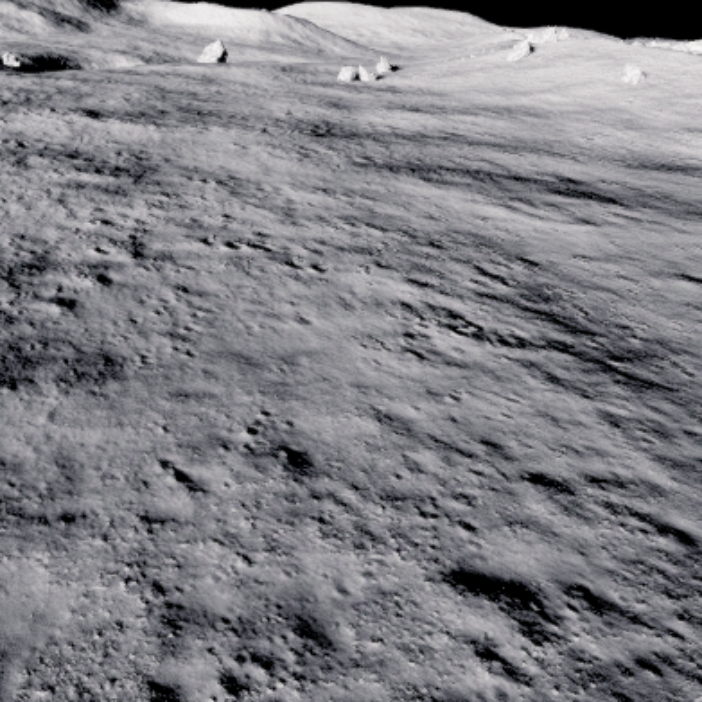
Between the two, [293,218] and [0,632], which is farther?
[293,218]

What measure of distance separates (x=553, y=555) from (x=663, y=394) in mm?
7256

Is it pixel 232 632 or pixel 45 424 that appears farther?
pixel 45 424

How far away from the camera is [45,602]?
8.26 metres

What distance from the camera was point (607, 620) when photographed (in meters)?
7.87

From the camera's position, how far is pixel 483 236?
86.0ft

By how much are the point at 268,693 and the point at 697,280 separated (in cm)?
2236

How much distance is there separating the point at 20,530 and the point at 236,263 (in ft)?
44.0

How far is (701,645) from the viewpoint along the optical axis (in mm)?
7473

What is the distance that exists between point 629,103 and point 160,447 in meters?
82.7

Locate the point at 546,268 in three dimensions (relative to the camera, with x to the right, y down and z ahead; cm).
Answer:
(785, -322, 2258)

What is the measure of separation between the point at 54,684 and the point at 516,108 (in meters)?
80.0

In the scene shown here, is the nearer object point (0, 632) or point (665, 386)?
point (0, 632)

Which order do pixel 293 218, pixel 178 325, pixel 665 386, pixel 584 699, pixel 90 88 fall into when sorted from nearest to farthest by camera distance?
pixel 584 699, pixel 665 386, pixel 178 325, pixel 293 218, pixel 90 88

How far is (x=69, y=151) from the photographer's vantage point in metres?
37.9

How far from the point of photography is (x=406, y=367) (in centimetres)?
1493

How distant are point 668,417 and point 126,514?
1191 centimetres

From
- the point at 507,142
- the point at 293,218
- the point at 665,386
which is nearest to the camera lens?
the point at 665,386

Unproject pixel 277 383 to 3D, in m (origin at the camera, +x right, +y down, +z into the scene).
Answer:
(-1.71, 0.83, 13.99)

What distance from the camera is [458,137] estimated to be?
5523 cm

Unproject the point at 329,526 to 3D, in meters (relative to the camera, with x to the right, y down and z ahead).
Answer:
(-0.34, 3.02, 9.63)

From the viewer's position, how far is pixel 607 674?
23.3 feet

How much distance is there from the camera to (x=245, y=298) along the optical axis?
730 inches
